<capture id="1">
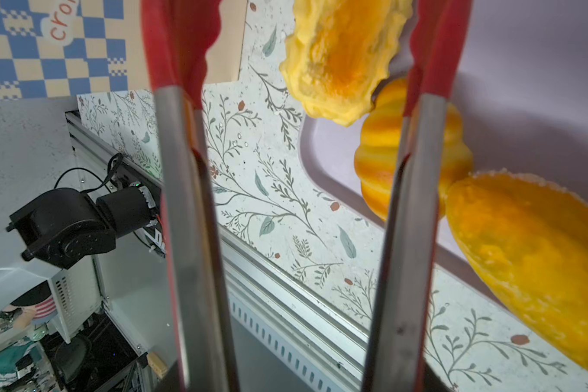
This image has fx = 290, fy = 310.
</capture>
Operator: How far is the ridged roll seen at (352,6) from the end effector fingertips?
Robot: 15.0 cm.
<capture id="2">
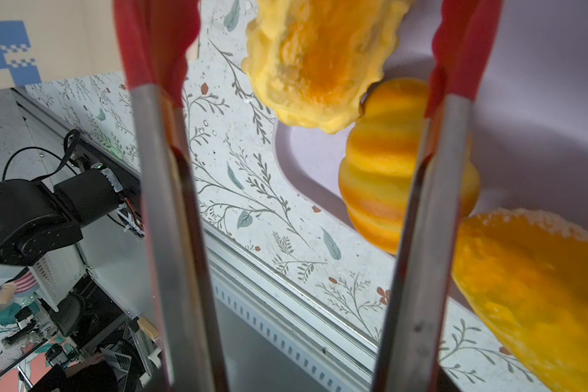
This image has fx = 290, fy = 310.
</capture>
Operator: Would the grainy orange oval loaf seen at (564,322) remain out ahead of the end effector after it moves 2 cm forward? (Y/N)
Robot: N.
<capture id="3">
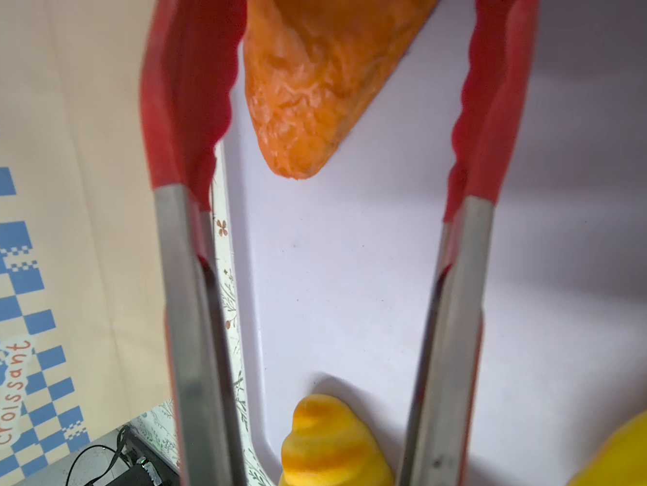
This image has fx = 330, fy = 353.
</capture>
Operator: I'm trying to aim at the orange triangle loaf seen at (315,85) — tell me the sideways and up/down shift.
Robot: 0.1 cm to the left, 9.4 cm up.
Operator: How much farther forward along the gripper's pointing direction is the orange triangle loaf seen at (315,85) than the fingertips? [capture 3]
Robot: 7.2 cm.
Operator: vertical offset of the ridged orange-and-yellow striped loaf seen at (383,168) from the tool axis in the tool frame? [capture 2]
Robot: 2.8 cm up.
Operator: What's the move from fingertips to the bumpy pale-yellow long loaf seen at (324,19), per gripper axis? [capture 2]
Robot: 1.1 cm to the right, 8.5 cm up, 6.9 cm forward.
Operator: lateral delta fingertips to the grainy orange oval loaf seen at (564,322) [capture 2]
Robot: 9.6 cm to the right.
